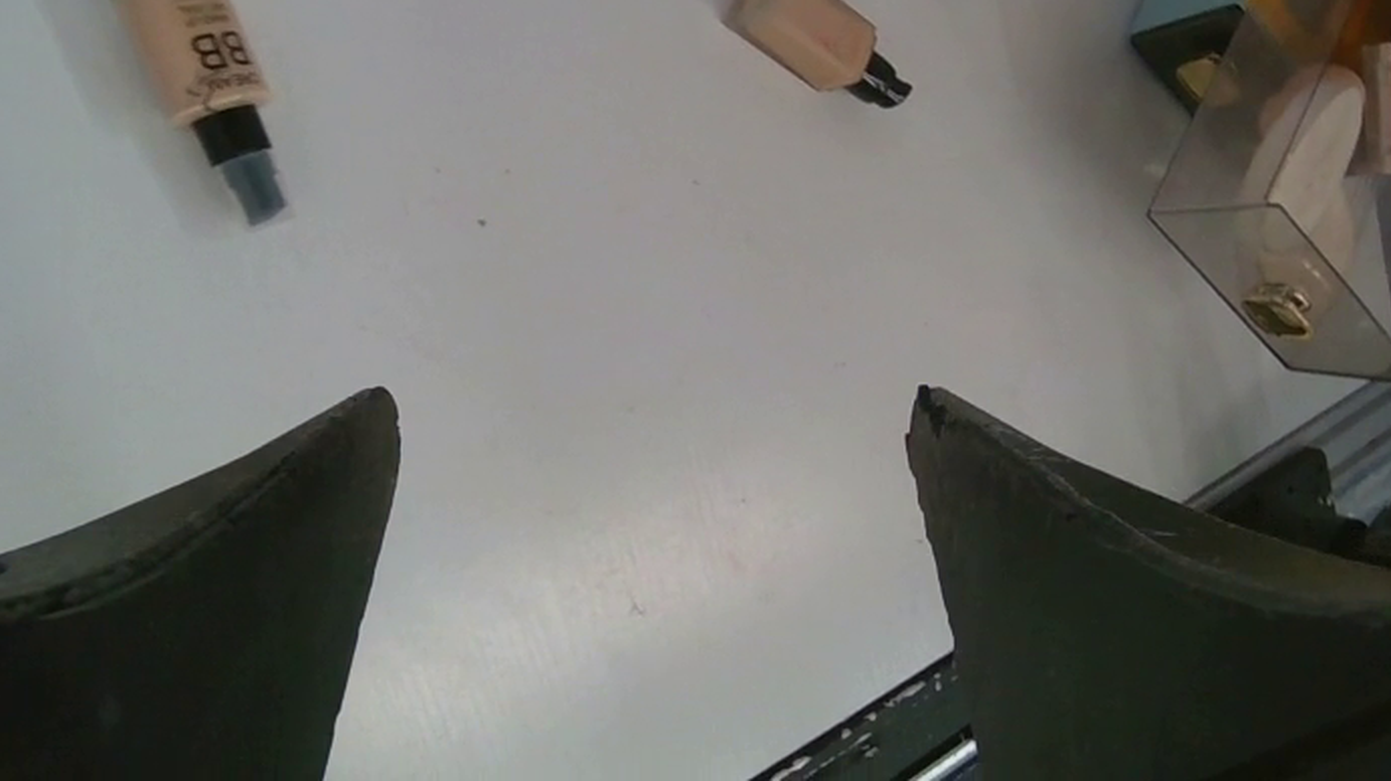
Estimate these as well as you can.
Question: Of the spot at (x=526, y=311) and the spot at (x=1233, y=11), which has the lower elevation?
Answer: the spot at (x=526, y=311)

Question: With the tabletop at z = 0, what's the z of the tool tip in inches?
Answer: ~9.2 inches

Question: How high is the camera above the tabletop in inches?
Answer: ~14.6 inches

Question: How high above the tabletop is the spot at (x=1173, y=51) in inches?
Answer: ~0.9 inches

